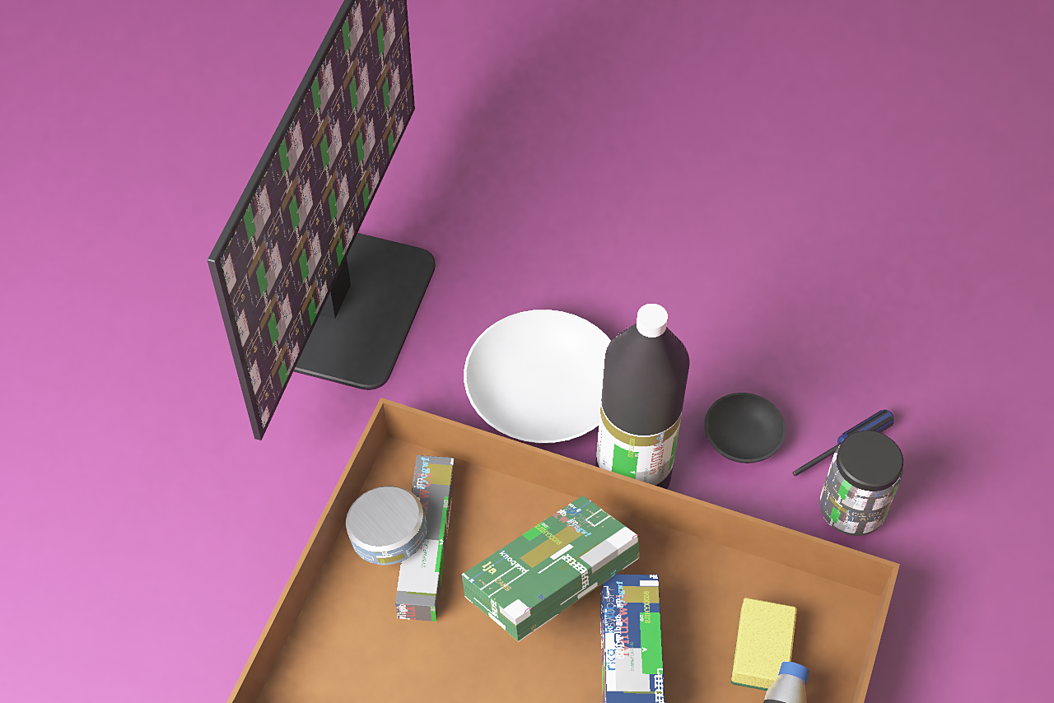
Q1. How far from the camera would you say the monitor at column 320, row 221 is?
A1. roughly 1.73 metres

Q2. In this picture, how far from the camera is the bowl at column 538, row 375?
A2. roughly 1.87 metres

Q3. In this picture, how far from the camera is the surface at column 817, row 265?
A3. roughly 1.97 metres

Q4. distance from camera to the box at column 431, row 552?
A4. roughly 1.69 metres

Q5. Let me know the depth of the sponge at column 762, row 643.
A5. roughly 1.64 metres

